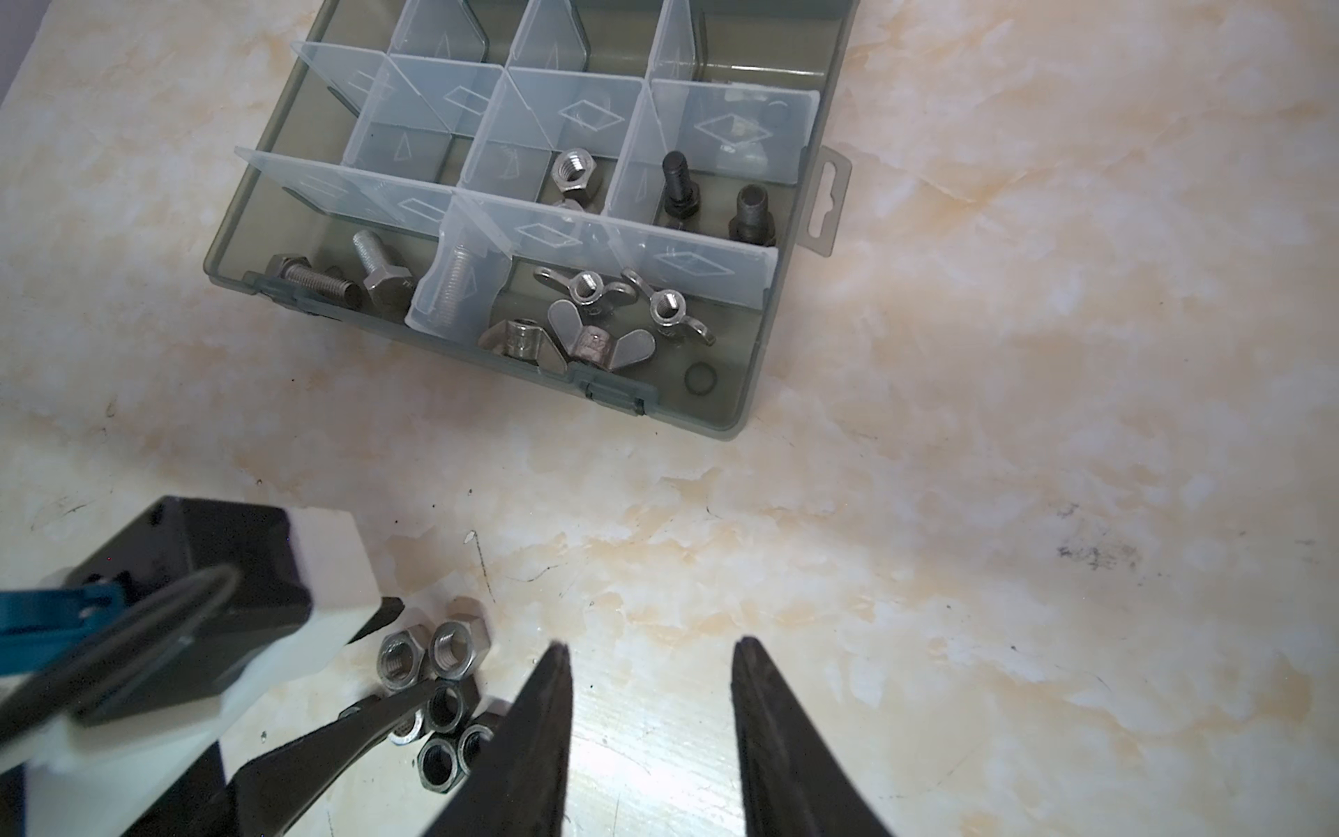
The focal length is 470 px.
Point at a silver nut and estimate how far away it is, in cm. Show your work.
Location: (574, 172)
Edge pixels: (563, 152), (591, 200)
Size in the image = √((591 - 563)² + (200 - 152)²) = 56 px
Real size ≈ 3.0 cm
Distance = focal length × real size / size in the image = 470 × 3.0 / 56 = 25.2 cm
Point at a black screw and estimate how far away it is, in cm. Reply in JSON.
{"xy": [681, 190], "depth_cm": 22.9}
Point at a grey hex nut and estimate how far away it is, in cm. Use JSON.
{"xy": [457, 646], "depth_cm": 22.7}
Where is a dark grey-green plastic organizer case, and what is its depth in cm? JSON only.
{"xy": [439, 97], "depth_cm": 25.9}
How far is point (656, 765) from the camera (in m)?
0.200
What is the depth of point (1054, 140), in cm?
21.7
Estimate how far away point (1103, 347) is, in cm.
19.6
